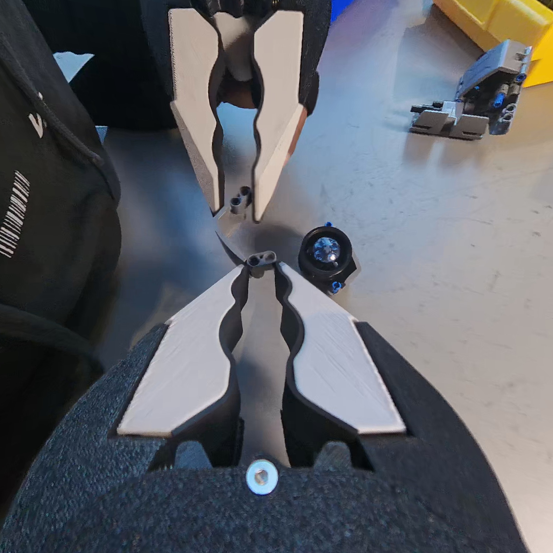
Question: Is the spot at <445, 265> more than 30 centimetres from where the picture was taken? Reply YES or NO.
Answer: NO.

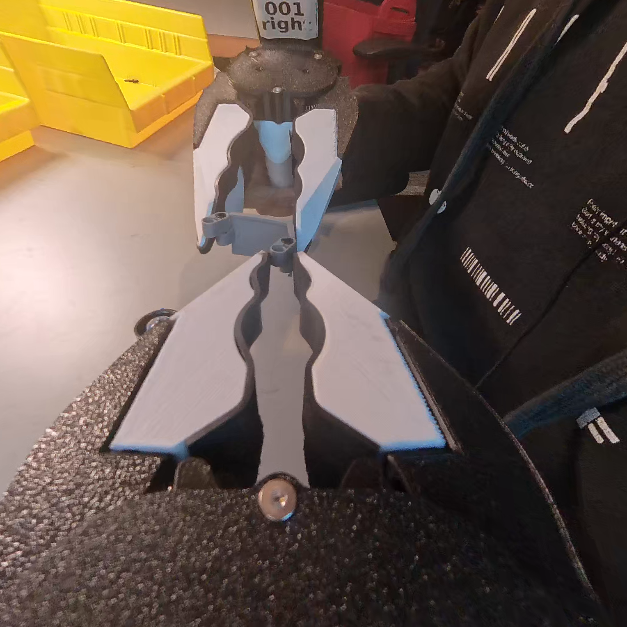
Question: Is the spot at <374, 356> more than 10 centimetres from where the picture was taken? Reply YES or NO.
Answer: NO.

